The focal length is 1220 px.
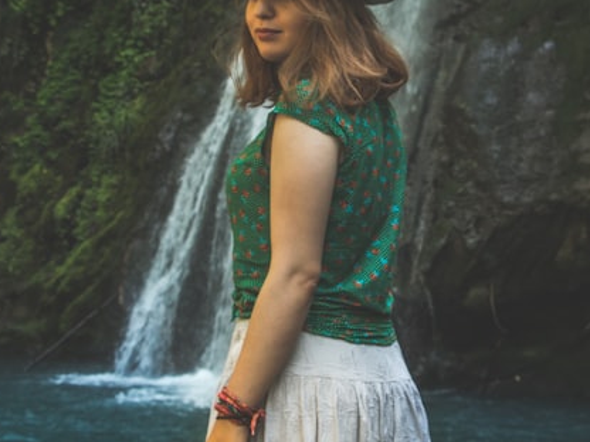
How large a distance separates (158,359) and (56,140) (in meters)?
4.26

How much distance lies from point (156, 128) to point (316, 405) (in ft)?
39.1

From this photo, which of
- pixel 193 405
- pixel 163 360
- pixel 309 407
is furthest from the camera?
pixel 163 360

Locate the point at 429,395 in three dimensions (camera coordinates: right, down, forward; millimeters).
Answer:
(1176, 1528, 10746)

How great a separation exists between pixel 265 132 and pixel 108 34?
1376 cm

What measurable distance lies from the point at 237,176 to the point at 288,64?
0.73 ft

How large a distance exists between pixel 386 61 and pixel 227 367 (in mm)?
628

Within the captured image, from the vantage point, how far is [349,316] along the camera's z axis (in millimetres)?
2146

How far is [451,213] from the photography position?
34.9ft

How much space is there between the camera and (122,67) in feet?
49.6

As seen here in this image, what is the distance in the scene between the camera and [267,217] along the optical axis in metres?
2.16

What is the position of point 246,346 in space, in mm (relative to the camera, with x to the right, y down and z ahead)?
(-81, 209, 2058)

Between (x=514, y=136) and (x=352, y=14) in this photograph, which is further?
(x=514, y=136)

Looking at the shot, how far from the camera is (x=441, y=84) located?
36.6 feet

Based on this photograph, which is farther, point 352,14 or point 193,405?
point 193,405

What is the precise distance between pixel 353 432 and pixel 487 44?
9337mm

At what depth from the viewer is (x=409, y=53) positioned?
456 inches

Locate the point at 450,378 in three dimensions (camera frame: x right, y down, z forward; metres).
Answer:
(1.39, 1.41, 10.98)

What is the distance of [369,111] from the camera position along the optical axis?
2.19 meters

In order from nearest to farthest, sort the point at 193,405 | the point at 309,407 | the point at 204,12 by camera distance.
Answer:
the point at 309,407 → the point at 193,405 → the point at 204,12

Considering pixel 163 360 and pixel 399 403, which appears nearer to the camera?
pixel 399 403

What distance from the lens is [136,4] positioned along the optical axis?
15347mm

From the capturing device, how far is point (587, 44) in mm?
10726
